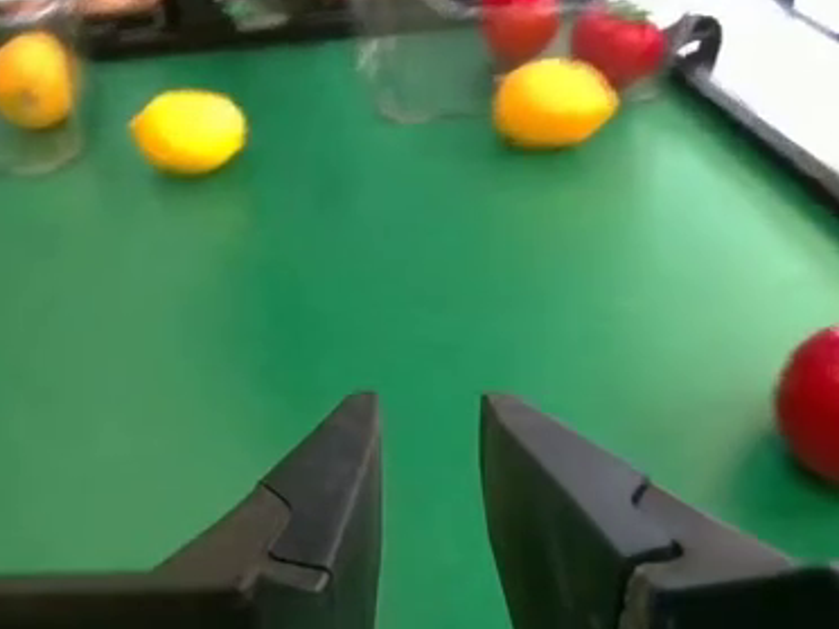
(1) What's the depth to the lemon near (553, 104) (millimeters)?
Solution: approximately 478 mm
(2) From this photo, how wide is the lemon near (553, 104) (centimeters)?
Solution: approximately 8.1 cm
